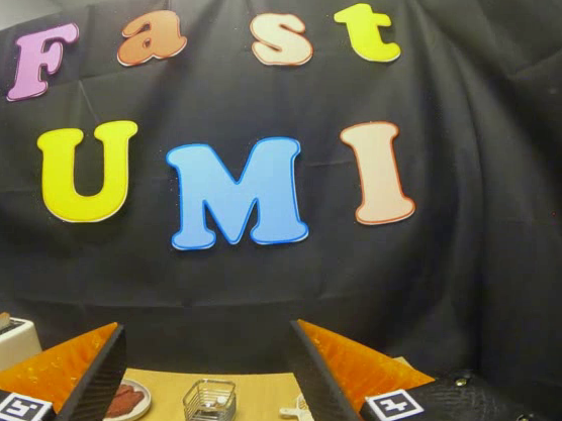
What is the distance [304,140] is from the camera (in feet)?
2.703

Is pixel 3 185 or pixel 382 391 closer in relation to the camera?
pixel 382 391

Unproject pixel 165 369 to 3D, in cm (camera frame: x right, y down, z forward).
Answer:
(-27.4, 48.3, 73.6)

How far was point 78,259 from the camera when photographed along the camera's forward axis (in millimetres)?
740

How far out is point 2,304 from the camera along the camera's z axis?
2.273ft

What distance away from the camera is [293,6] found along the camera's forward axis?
883 mm

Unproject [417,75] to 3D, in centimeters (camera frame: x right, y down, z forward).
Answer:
(44.4, -45.2, 87.3)

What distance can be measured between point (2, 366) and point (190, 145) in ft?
2.422

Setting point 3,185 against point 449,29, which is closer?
point 3,185

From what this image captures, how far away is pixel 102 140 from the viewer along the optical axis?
76.6 cm

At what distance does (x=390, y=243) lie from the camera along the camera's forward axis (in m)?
0.810

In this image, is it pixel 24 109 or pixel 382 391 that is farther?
pixel 24 109

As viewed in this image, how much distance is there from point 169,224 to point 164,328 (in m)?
0.306

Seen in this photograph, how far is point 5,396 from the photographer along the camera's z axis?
0.055 m

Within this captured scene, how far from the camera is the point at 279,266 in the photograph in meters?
0.788

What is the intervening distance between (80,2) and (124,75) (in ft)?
6.685

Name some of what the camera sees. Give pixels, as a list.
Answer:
- clear glass cup (209, 409)

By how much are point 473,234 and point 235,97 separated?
2.522 feet
